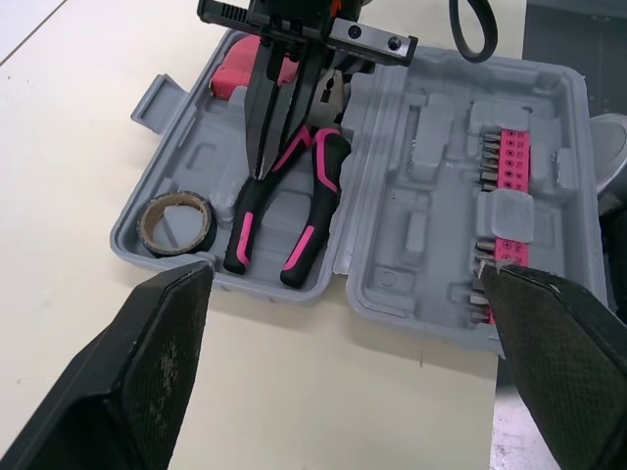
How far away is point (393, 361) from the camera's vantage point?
7.54 inches

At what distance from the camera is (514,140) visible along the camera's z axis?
0.224 m

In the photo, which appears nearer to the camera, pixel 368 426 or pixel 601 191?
pixel 368 426

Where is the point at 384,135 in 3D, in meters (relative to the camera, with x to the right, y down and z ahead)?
(0.042, -0.059, 0.231)

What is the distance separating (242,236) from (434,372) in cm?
11.9

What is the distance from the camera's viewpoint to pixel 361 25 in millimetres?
175

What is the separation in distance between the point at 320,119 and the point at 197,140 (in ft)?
0.270

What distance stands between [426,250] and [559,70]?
5.87 inches

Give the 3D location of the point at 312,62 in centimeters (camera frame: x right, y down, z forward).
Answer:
(-0.1, -8.7, 19.5)

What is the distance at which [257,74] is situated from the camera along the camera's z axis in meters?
0.200

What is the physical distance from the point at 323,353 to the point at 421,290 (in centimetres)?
6.0

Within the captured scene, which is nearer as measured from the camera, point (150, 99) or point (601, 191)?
point (150, 99)

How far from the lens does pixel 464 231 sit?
214 millimetres

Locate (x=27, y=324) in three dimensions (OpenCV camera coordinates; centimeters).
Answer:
(-16.3, 5.1, 21.6)

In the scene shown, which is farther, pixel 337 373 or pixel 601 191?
pixel 601 191

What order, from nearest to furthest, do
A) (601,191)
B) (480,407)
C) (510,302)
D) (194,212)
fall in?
(510,302)
(480,407)
(194,212)
(601,191)

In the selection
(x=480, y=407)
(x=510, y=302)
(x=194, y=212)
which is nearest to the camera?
(x=510, y=302)

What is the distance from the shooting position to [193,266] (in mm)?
91

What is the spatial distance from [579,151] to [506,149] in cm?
3.8

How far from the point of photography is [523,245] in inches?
7.63

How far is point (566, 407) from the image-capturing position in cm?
6.8

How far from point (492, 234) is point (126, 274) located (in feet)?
0.672

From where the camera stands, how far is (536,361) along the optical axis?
0.077 meters
